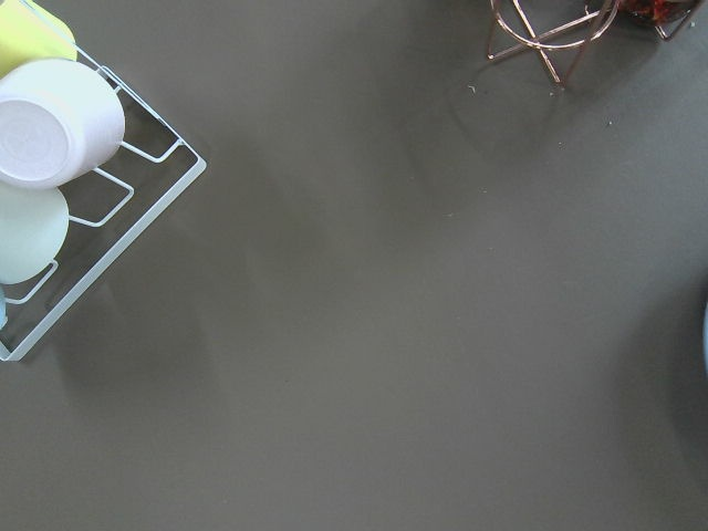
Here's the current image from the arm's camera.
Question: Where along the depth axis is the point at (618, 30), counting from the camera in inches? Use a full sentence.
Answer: The camera's distance to the point at (618, 30) comes out to 15.9 in.

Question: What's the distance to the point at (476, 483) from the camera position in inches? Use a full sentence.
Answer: Relative to the camera, the point at (476, 483) sits at a depth of 14.4 in.

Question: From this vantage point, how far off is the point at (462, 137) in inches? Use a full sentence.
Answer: Seen from the camera, the point at (462, 137) lies at a depth of 16.0 in.

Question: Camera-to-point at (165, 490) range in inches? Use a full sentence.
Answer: The camera sees the point at (165, 490) at a depth of 15.4 in.

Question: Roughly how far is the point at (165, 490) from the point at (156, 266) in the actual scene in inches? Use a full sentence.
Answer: The 3D distance between the point at (165, 490) and the point at (156, 266) comes to 6.9 in.

